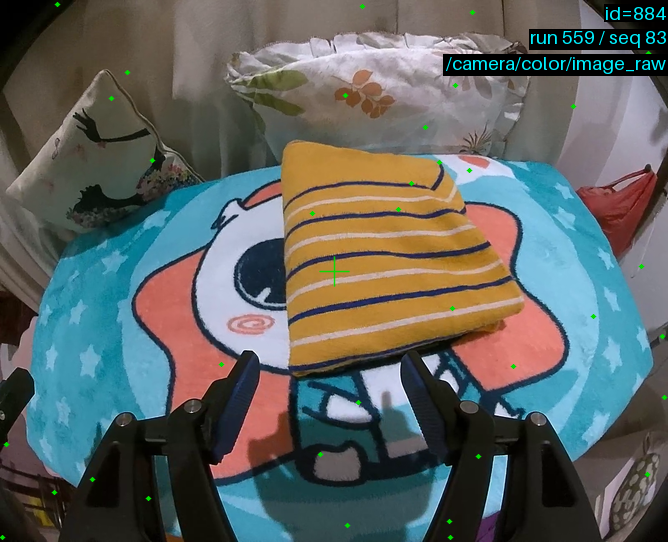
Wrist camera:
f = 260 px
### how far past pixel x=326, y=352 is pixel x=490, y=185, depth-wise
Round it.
Around 14cm

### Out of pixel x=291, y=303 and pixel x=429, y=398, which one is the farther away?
Pixel x=291, y=303

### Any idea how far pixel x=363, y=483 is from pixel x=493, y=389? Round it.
Around 14cm

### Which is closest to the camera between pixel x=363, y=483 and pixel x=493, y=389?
Pixel x=363, y=483

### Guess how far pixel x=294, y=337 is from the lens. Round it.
Around 20cm

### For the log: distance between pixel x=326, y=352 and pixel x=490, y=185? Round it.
Around 36cm

